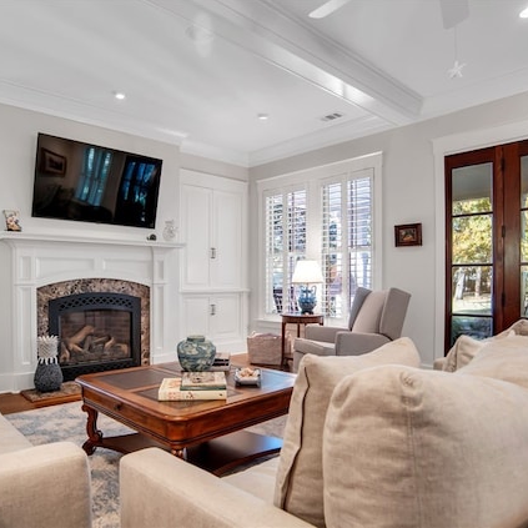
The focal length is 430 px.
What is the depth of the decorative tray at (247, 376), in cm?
236.8
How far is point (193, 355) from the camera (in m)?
2.393
